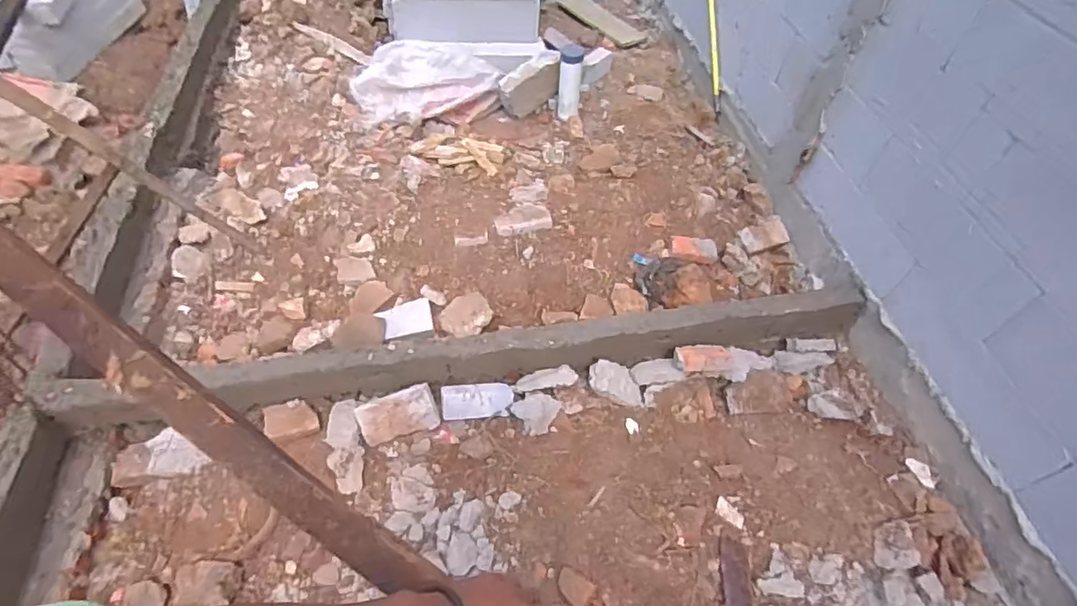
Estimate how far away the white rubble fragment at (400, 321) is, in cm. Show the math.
Edges: (374, 316), (429, 304)
Physical size ≈ 17.6 cm
Size in the image = sqrt((429 - 374)^2 + (316 - 304)^2) = 56 px
Focal length ≈ 550 px
Depth = focal length * physical size / size in the image = 550 * 17.6 / 56 = 172.9 cm
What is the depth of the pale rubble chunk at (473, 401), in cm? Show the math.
Edges: (441, 404), (514, 399)
Physical size ≈ 20.4 cm
Size in the image = sqrt((514 - 441)^2 + (404 - 399)^2) = 73 px
Depth = focal length * physical size / size in the image = 550 * 20.4 / 73 = 153.7 cm
